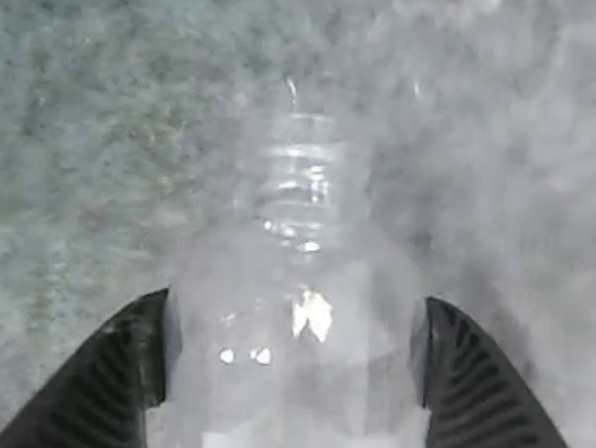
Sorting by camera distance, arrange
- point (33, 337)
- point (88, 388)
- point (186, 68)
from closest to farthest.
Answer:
1. point (88, 388)
2. point (186, 68)
3. point (33, 337)

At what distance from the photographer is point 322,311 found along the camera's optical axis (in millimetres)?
142

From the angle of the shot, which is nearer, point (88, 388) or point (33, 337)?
point (88, 388)

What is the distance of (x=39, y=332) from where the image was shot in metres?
0.170

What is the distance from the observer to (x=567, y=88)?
0.436 feet

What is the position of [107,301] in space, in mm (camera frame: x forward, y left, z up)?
(164, 42, -17)

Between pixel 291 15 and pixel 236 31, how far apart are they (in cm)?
1.0

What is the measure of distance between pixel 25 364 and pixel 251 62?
0.094 meters

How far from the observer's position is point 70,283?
0.162 metres

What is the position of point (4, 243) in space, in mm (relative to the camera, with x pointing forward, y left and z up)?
(157, 62, -4)

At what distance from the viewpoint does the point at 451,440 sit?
0.319 ft

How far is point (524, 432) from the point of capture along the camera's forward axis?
0.097m

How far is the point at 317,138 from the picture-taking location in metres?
0.140

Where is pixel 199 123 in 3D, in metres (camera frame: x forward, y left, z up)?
(0.141, 0.019, 0.019)

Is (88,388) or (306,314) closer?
(88,388)

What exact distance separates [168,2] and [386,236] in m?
0.060

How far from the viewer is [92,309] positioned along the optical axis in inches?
6.51

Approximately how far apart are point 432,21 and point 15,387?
0.130 m

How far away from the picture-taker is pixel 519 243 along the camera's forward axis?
150mm

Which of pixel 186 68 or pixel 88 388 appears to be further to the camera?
pixel 186 68

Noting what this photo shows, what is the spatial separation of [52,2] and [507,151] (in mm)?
88

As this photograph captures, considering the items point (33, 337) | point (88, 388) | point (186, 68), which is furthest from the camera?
point (33, 337)

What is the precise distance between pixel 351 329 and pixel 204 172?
4.3 centimetres
